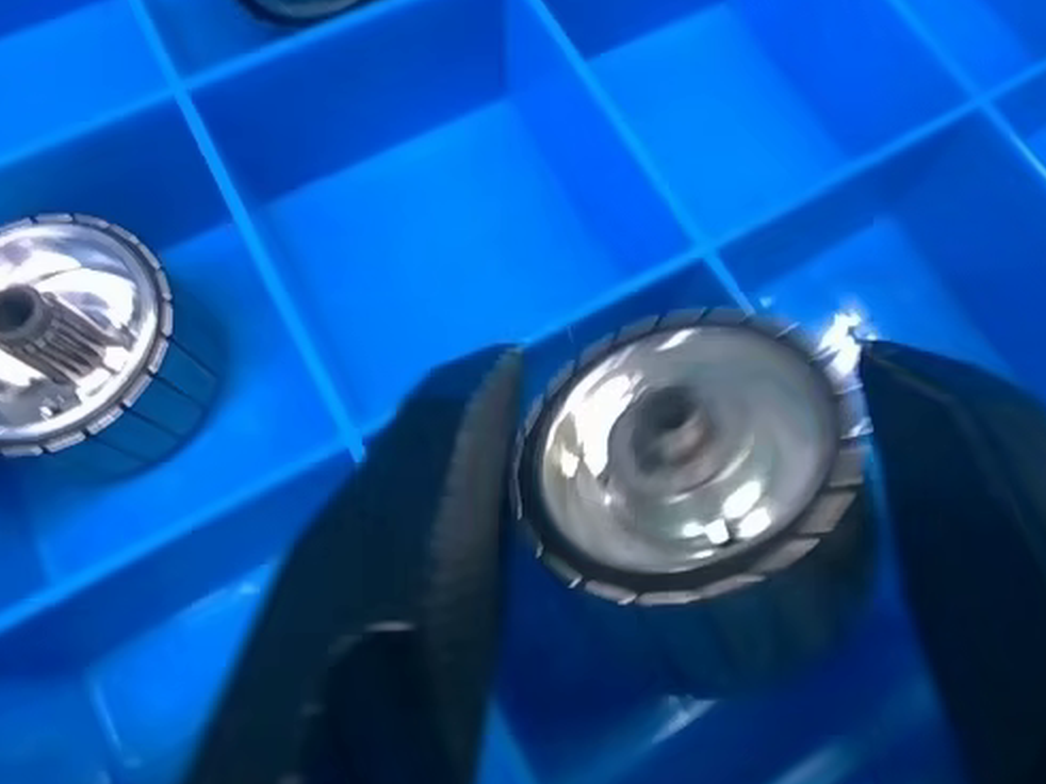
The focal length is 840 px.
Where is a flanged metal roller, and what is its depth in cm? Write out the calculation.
Location: (62, 350)
Edges: (70, 216), (70, 465)
Size in the image = 465 - 216 = 249 px
Actual size: about 3.6 cm
Distance = focal length * actual size / size in the image = 840 * 3.6 / 249 = 12.1 cm
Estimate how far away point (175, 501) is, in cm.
12.7
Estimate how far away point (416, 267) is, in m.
0.143
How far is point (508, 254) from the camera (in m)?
0.145
